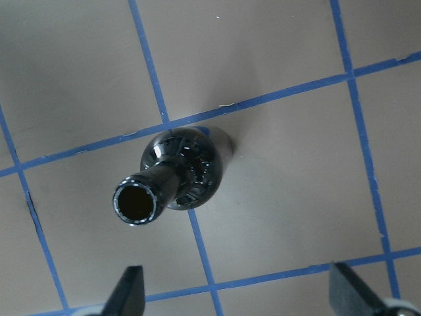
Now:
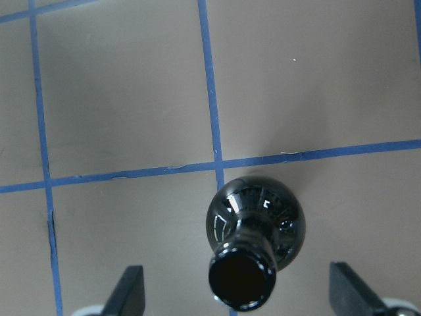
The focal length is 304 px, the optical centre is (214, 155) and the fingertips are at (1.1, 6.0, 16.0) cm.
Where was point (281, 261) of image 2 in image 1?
[206, 191]
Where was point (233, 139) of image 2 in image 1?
[176, 100]
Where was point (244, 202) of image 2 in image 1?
[166, 150]
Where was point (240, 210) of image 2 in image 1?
[161, 156]
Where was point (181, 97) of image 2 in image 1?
[121, 68]
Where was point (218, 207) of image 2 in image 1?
[147, 158]
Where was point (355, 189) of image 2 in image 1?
[288, 128]
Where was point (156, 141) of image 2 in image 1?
[107, 113]
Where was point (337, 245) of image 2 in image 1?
[280, 179]
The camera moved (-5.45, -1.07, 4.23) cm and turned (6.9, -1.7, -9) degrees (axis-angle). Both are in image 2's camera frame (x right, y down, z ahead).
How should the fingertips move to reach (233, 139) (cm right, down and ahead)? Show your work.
In image 1: (176, 100)
Lens distortion: small
Without the rotation = (176, 100) rotated by (-6.9, 1.7, 9) degrees = (192, 133)
Shift in x = 192 - 233 = -41 px
Pixels from centre = 192 - 214 = -22 px
Depth = (focal length × move right - pixels from centre × move ahead) / shift = (304 × (-5.45) - (-22) × 4.23) / (-41) = (-1656.8 - (-93.06)) / (-41) = -1563.74 / (-41) = 38.1 cm
Right of the camera = (x - centre x) × depth / focal length = (233 - 214) × 38.1 / 304 = 2.4 cm
Down from the camera = (y - centre y) × depth / focal length = (139 - 155) × 38.1 / 304 = -2.0 cm
Offset = (right, down, depth) - fingertips = (2.4, -2.0, 38.1) - (1.1, 6.0, 16.0) = (1.3, -8.0, 22.1) cm
Is that point where the fingertips would close? no
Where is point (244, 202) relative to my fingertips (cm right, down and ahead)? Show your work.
In image 1: (166, 150)
Lens distortion: small
Without the rotation = (166, 150) rotated by (-6.9, 1.7, 9) degrees = (174, 180)
Shift in x = 174 - 244 = -70 px
Pixels from centre = 174 - 214 = -40 px
Depth = (focal length × move right - pixels from centre × move ahead) / shift = (304 × (-5.45) - (-40) × 4.23) / (-70) = (-1656.8 - (-169.2)) / (-70) = -1487.6 / (-70) = 21.3 cm
Right of the camera = (x - centre x) × depth / focal length = (244 - 214) × 21.3 / 304 = 2.1 cm
Down from the camera = (y - centre y) × depth / focal length = (202 - 155) × 21.3 / 304 = 3.3 cm
Offset = (right, down, depth) - fingertips = (2.1, 3.3, 21.3) - (1.1, 6.0, 16.0) = (1.0, -2.7, 5.3) cm
Is that point where the fingertips would close? no
